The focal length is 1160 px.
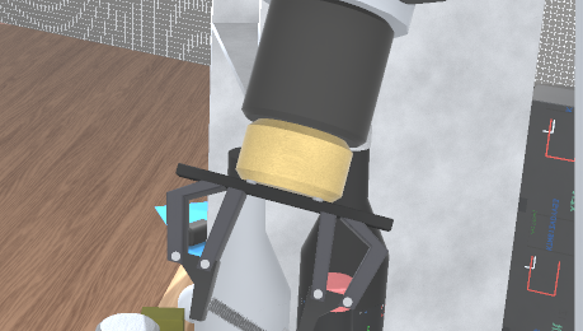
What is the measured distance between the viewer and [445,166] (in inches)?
41.57

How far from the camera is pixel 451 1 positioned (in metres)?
1.002

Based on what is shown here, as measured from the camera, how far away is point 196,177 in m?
0.585

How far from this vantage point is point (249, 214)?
882 mm

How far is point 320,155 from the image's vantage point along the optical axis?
567 mm

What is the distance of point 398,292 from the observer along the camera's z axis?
1094 millimetres

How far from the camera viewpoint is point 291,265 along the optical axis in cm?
106.4

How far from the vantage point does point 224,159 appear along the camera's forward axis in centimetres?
137.0
